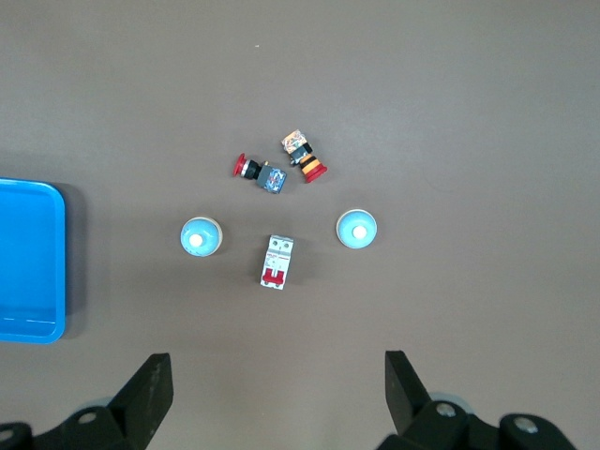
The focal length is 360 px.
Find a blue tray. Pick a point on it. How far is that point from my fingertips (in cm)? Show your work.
Where the fingertips would meet: at (278, 358), depth: about 16.4 cm
Blue tray: at (28, 263), depth: about 59.3 cm
Forward = object depth - fingertip depth = 59.3 - 16.4 = 42.9 cm
Right of the fingertips: about -44.1 cm
Down from the fingertips: about 0.2 cm
Distance = sqrt(forward^2 + right^2 + down^2) = sqrt(42.9^2 + (-44.1)^2 + 0.2^2) = 61.5 cm
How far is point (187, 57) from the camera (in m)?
0.549
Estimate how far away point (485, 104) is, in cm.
56.1
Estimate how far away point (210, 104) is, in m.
0.560
